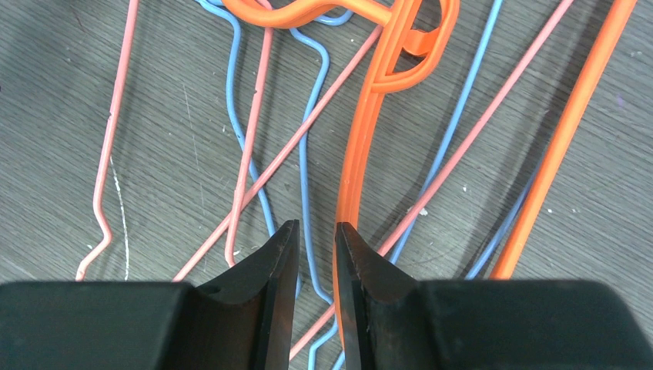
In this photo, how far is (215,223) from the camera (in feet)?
0.63

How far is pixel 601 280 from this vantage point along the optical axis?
0.562ft

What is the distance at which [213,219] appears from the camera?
7.60 inches

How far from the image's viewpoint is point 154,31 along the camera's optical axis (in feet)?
0.62

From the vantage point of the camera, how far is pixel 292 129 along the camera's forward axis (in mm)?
184

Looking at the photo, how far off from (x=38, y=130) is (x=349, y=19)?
0.650ft

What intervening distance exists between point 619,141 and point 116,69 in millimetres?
275

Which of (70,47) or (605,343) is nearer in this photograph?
(605,343)

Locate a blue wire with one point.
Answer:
(304, 170)

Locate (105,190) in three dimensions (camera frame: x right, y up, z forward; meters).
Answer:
(-0.131, -0.001, 0.199)

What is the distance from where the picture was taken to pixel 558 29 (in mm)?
165

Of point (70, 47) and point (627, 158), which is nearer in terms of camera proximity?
point (627, 158)

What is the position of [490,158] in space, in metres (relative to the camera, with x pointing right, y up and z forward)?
(0.088, 0.016, 0.173)

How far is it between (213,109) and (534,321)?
7.31 inches

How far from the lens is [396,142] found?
0.585ft

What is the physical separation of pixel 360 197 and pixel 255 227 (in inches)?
2.45

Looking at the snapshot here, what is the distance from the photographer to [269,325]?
0.247ft

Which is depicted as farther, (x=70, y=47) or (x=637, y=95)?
(x=70, y=47)
